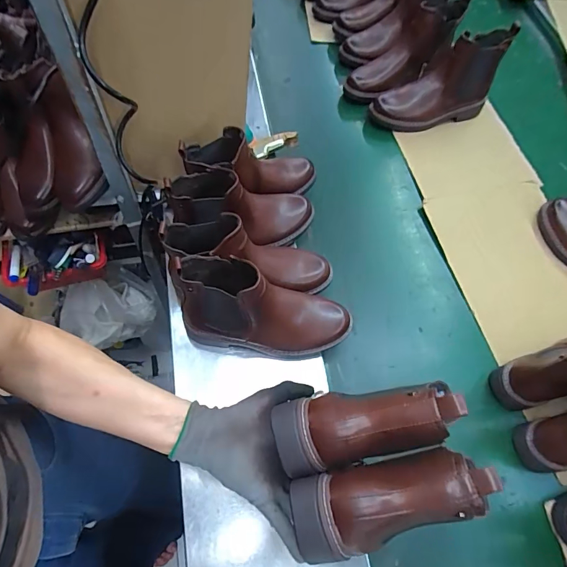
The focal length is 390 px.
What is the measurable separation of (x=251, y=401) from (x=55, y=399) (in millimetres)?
188

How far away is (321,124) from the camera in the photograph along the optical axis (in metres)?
0.995

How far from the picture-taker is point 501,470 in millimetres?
612

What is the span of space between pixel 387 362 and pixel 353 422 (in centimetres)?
38.5

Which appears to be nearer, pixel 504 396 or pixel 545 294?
pixel 504 396

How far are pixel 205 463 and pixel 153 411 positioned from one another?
0.230 ft

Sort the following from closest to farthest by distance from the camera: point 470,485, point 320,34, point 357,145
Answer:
point 470,485, point 357,145, point 320,34

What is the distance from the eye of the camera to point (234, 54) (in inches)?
25.47

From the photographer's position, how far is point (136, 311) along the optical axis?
97.5cm

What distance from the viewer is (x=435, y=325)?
0.698 meters

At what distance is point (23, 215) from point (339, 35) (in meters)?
0.893

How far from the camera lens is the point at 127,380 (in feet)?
1.202

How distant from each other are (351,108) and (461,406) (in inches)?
32.31

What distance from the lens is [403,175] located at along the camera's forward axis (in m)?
0.847

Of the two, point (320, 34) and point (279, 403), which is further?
point (320, 34)

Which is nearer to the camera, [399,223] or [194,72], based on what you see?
[194,72]

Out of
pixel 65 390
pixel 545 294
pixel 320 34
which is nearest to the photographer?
pixel 65 390

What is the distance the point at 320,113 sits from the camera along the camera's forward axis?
1.001m

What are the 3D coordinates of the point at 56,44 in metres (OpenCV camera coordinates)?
(-0.264, -0.275, 0.457)

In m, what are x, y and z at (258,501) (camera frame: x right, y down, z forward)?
(-0.024, 0.205, 0.353)

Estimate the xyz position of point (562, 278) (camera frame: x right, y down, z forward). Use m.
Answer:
(0.513, -0.003, 0.776)

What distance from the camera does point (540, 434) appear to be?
1.879 ft

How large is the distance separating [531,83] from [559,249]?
1.641 feet
